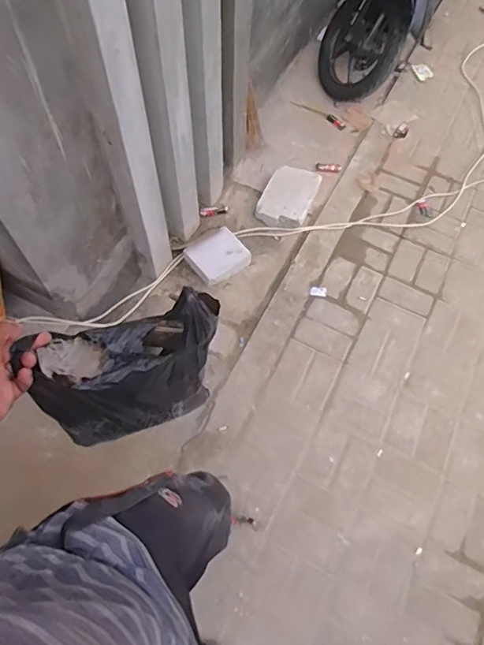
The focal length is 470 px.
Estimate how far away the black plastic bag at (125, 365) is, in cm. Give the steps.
Edge pixels: (27, 392), (217, 325)
Physical span ≈ 29.1 cm
Span in pixels = √((217 − 27)² + (392 − 325)²) = 201 px
Distance = focal length × physical span ÷ span in pixels = 470 × 29.1 ÷ 201 = 68.0 cm
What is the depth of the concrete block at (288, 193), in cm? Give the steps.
Edge pixels: (300, 169), (273, 227)
Physical span ≈ 24.4 cm
Span in pixels = √((300 − 273)² + (227 − 169)²) = 64 px
Distance = focal length × physical span ÷ span in pixels = 470 × 24.4 ÷ 64 = 179.2 cm
